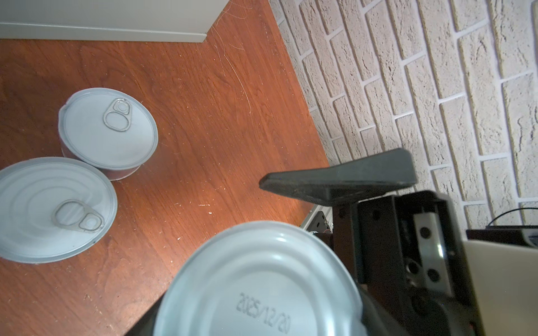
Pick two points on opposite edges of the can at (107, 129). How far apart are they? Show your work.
Real span ≈ 7.4 cm
Opposite edges: (90, 164), (125, 94)
Span in the image = √((125 - 90)² + (164 - 94)²) = 78 px
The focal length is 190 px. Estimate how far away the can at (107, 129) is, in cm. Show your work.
Depth = focal length × real span / span in the image = 190 × 7.4 / 78 = 18.0 cm
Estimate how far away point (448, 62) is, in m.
0.412
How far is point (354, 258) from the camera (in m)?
0.126
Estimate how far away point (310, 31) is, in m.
0.542
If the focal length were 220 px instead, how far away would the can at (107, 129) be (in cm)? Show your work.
Depth = focal length × real span / span in the image = 220 × 7.4 / 78 = 20.9 cm
